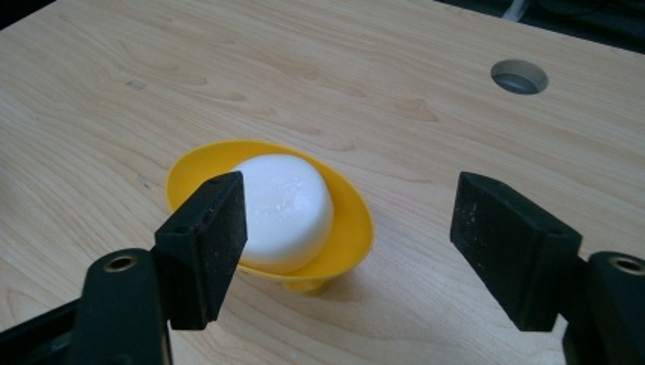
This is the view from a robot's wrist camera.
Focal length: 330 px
depth order point 73,231 vs the white block near 285,209 - farther - point 73,231
the bowl near 346,221 z distance from camera - 19 centimetres
point 379,333 distance from lens - 19 centimetres
farther-by point 455,64 vs point 562,163 - 7 centimetres
closest between point 507,52 and point 171,196 - point 171,196
